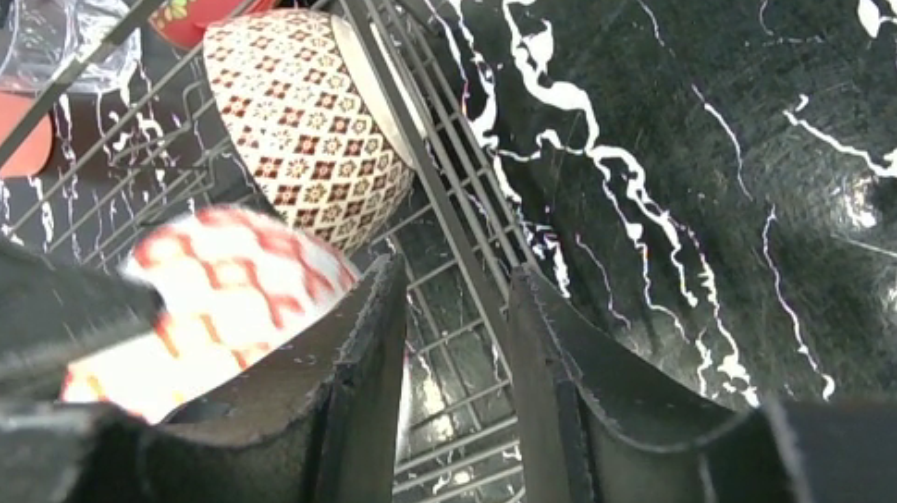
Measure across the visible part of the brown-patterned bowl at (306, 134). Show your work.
Real size: about 10.0 cm
Edge pixels: (257, 12), (366, 239)
Size in pixels = sqrt((366 - 257)^2 + (239 - 12)^2) = 252 px
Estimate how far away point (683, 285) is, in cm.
31.1
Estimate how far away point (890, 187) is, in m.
0.272
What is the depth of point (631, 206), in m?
0.324
